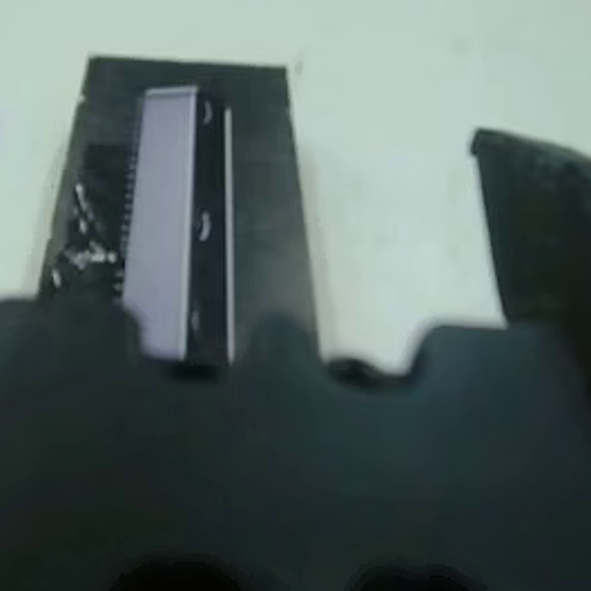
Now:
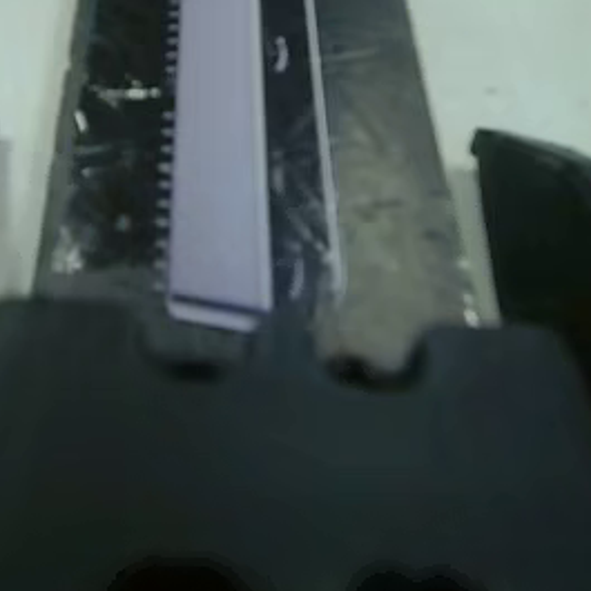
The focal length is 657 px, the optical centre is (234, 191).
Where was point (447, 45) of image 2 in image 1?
[350, 203]
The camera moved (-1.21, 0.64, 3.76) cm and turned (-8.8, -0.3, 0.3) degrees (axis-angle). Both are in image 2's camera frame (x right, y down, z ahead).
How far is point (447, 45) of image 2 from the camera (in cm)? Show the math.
Match in image 1: (350, 203)
Lens distortion: small
With the camera's turn undone = (350, 203) rotated by (8.8, 0.3, -0.3) degrees = (354, 101)
Disparity in x = 354 - 447 = -93 px
Pixels from centre = 354 - 234 = 120 px
Depth = (focal length * move right - pixels from centre * move ahead) / disparity = (657 * (-1.21) - 120 * 3.76) / (-93) = (-794.97 - 451.2) / (-93) = -1246.17 / (-93) = 13.4 cm
